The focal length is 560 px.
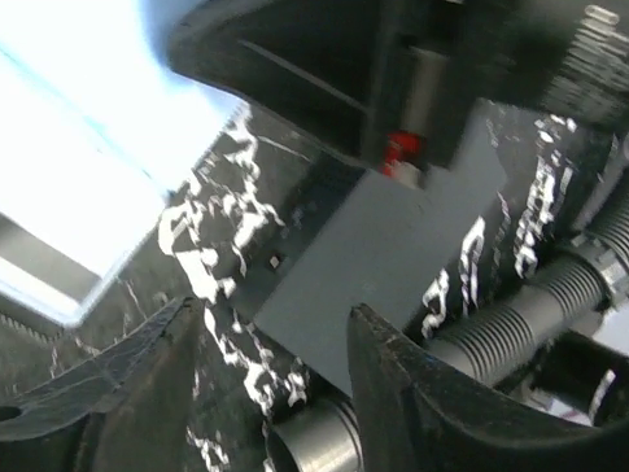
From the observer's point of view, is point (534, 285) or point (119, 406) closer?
point (119, 406)

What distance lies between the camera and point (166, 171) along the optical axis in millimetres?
210

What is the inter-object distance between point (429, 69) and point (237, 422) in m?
0.221

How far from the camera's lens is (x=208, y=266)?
25.2cm

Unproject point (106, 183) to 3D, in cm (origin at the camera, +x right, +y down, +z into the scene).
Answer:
(-7.5, -1.9, 19.7)

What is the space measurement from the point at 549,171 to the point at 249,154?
0.879ft

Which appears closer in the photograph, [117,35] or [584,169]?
[117,35]

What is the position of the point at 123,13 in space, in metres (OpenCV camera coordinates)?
(-0.063, -0.074, 0.183)

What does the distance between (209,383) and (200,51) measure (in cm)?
16.3

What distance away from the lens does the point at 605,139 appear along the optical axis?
1.528ft

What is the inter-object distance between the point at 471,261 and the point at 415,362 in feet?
1.011

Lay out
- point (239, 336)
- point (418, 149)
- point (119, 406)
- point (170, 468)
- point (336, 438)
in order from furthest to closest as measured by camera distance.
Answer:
1. point (336, 438)
2. point (239, 336)
3. point (418, 149)
4. point (170, 468)
5. point (119, 406)

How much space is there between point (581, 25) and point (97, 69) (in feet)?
0.468

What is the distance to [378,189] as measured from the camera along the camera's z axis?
0.271 metres

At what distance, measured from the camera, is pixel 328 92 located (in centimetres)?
17.6

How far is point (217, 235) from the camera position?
24.9 cm

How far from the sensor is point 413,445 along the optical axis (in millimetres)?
73

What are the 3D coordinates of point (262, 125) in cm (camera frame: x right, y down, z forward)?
(-2.3, -4.9, 24.6)

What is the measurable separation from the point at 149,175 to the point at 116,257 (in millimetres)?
34

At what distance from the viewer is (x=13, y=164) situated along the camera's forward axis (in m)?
0.175

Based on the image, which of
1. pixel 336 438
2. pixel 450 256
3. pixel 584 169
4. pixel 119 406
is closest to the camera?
pixel 119 406

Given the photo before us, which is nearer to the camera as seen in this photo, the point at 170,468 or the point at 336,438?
the point at 170,468

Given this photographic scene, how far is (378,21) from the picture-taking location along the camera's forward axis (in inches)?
5.94
